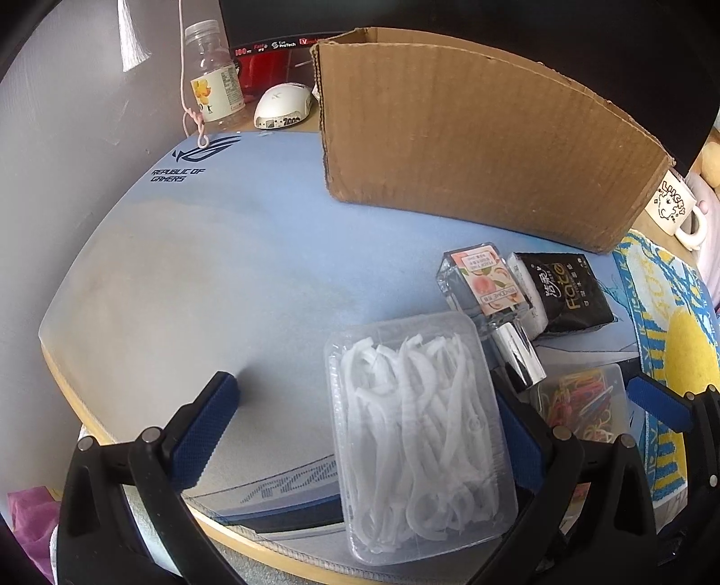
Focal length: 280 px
Prompt: Which is closer: the point at [434, 230], the point at [348, 356]?
Response: The point at [348, 356].

Prompt: Distance of the point at [500, 317] relative to the point at [348, 356], in centimetres?
Response: 6.8 cm.

Prompt: What's the distance to the point at [556, 406] from the camera position, in centimetres?
Response: 9.1 cm.

Prompt: Report the depth value at the point at [567, 225]. I need it in centimetres.
Response: 13.8 cm.

Prompt: Check: the point at [210, 90] nearer than 50 cm to camera? Yes or no?
Response: Yes.

Prompt: depth of the point at [500, 317]
I need it in centimetres.
Response: 10.9 cm.

